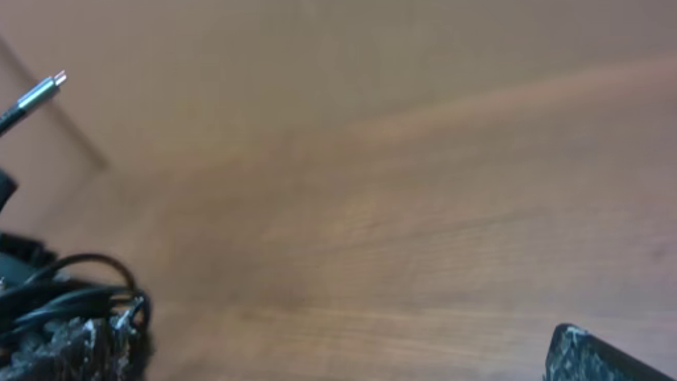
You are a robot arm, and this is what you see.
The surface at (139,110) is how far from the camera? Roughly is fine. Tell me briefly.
Somewhere near 0.90 meters.
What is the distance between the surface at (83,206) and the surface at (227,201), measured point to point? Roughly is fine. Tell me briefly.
Straight line: 0.45 meters.
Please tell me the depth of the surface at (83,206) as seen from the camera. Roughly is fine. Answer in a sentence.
It's 0.95 meters away.
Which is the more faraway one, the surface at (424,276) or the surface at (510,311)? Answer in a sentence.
The surface at (424,276) is farther.
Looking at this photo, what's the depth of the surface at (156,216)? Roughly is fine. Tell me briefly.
Depth: 0.76 meters.
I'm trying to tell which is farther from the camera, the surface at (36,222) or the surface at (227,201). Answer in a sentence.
The surface at (36,222) lies farther out.
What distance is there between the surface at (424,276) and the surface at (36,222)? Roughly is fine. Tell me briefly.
Looks like 0.93 meters.
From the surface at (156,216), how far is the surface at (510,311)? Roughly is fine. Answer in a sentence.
I get 0.62 meters.
